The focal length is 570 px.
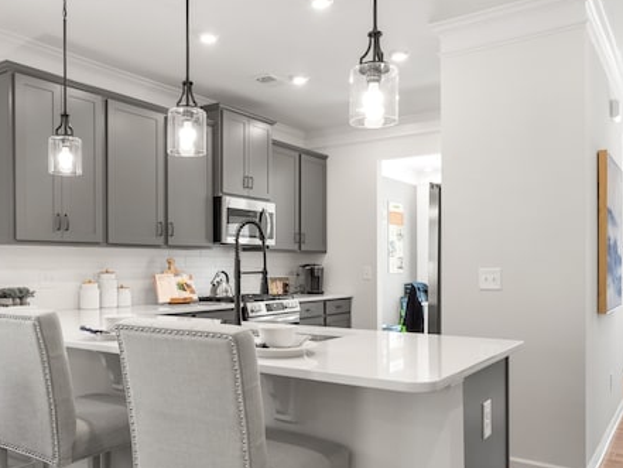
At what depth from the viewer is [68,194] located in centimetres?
357

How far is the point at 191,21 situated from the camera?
137 inches

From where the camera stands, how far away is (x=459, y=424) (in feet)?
5.66

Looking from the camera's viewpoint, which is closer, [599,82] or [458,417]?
[458,417]

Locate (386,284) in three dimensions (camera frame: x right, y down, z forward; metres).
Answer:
(0.85, 0.59, 6.58)

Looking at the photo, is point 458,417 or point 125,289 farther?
point 125,289

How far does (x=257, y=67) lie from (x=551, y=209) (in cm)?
229

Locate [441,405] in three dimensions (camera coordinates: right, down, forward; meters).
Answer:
(0.38, 0.51, 1.70)

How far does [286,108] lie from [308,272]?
1.76m

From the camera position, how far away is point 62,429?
1.86m

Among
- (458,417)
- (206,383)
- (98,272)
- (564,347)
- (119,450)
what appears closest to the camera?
(206,383)

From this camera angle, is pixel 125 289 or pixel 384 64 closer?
pixel 384 64

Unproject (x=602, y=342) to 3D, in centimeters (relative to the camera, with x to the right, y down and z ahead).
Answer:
(183, 69, 369)

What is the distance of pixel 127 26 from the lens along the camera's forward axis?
3495 millimetres

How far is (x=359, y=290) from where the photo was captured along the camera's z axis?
6.01 meters

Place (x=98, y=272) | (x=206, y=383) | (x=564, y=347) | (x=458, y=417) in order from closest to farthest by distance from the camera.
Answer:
1. (x=206, y=383)
2. (x=458, y=417)
3. (x=564, y=347)
4. (x=98, y=272)

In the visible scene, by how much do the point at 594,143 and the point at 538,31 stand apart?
0.71m

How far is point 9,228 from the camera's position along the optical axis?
3255 mm

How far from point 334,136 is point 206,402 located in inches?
197

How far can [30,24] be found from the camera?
343cm

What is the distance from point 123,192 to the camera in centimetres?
395

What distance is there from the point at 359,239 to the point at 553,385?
3038 mm

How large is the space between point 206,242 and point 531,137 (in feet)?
8.31
